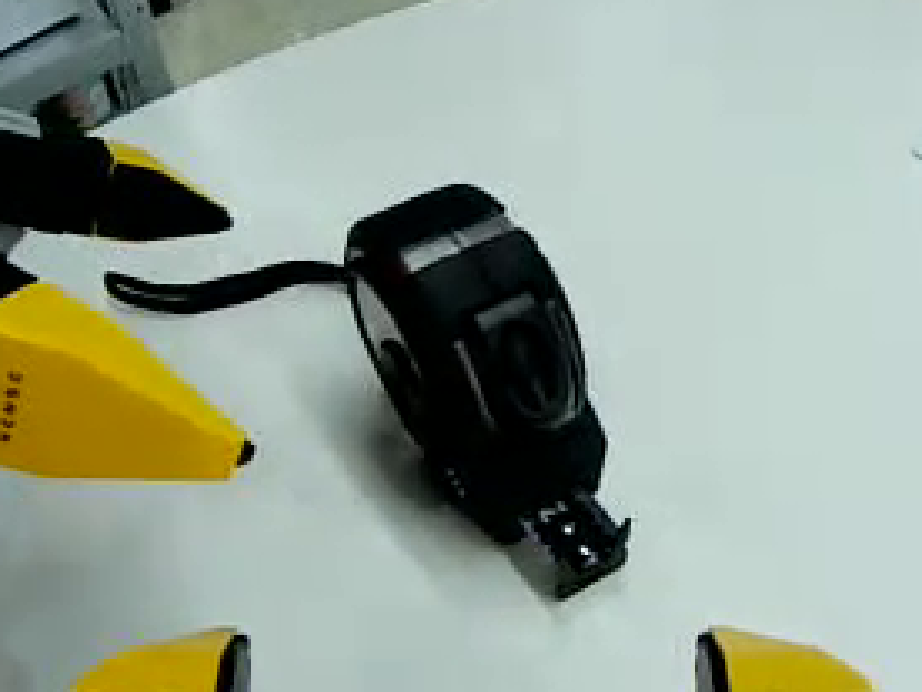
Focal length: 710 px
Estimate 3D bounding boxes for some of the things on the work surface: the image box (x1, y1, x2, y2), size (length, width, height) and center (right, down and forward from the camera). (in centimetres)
black tape measure: [104, 184, 631, 598], [15.4, 6.2, 8.4], [-2.1, 0.8, 21.0] cm

